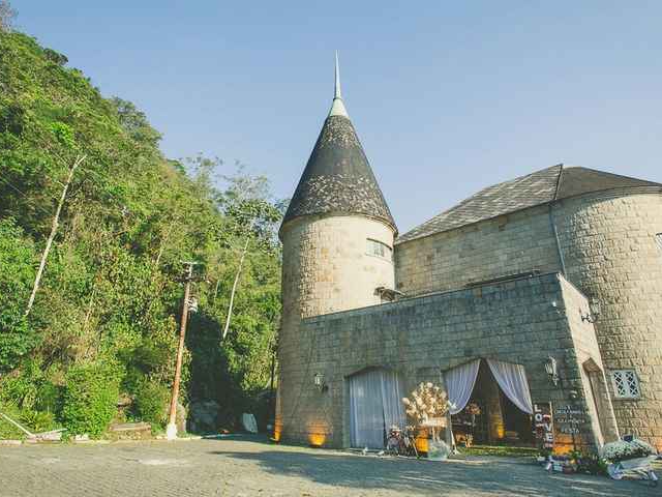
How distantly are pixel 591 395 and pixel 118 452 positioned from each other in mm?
11520

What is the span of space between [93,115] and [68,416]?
16.4 meters

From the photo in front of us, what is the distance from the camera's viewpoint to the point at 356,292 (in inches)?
564

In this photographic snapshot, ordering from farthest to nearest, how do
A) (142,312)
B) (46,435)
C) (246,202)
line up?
(246,202)
(142,312)
(46,435)

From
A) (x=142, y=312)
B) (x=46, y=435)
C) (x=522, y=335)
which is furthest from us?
(x=142, y=312)

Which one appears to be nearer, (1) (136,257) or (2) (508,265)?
(2) (508,265)

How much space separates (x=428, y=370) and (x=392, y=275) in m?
5.89

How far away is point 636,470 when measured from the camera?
21.7 feet

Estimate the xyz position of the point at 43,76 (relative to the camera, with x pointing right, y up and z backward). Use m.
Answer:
(-18.28, 10.99, -25.10)

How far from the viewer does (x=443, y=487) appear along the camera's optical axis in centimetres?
582

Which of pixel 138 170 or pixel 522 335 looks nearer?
pixel 522 335

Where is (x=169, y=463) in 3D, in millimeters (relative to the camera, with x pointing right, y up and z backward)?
(-3244, -4308, -7835)

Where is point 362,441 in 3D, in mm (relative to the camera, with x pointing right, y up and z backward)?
(946, -5736, -11448)

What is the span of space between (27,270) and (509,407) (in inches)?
711

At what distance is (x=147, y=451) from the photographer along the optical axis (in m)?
9.76

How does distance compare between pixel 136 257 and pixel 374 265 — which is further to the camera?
pixel 136 257

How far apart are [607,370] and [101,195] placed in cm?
2100

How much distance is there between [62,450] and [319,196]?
11.0 m

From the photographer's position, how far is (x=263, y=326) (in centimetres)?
2466

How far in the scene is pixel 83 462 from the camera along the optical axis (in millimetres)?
7724

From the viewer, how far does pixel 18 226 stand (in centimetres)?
1614

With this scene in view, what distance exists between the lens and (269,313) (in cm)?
2697

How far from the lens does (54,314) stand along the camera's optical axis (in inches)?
562
